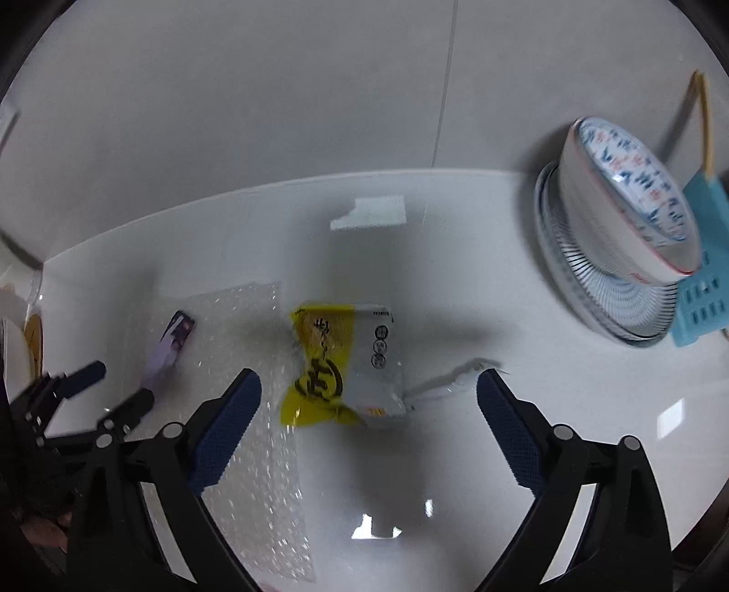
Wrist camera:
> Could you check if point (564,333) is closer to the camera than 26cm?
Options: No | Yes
Yes
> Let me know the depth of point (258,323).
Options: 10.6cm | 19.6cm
19.6cm
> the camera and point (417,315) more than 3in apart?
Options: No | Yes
Yes
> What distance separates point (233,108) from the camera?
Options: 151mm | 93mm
151mm
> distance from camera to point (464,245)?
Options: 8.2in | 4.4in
8.2in
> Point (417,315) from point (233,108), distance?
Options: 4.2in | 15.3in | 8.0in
8.0in
